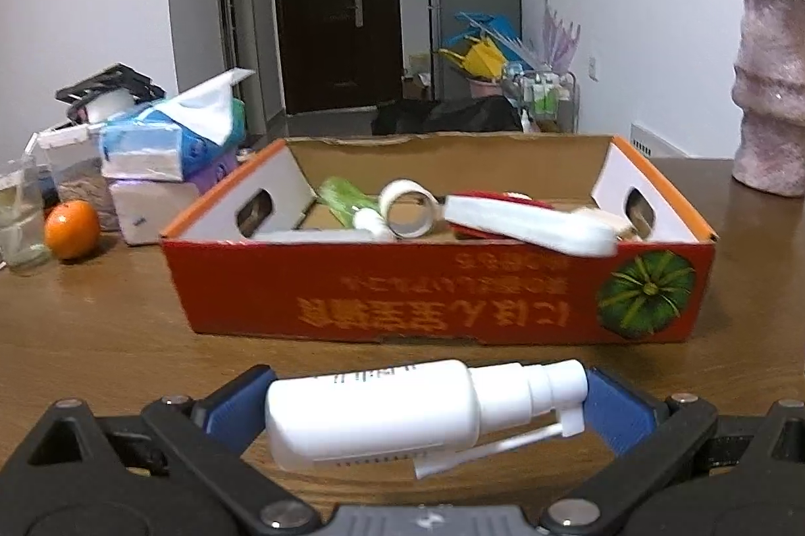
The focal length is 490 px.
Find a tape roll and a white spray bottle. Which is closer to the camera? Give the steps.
Tape roll: at (403, 189), depth ~ 39.3 cm
White spray bottle: at (425, 412), depth ~ 12.7 cm
Depths: 12.7 < 39.3
Closer: white spray bottle
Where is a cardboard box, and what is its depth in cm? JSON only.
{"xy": [238, 278], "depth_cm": 27.2}
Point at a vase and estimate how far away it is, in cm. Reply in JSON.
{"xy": [783, 68], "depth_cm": 41.9}
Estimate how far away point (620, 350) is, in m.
0.274
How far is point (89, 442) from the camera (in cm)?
6.8
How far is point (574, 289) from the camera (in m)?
0.259
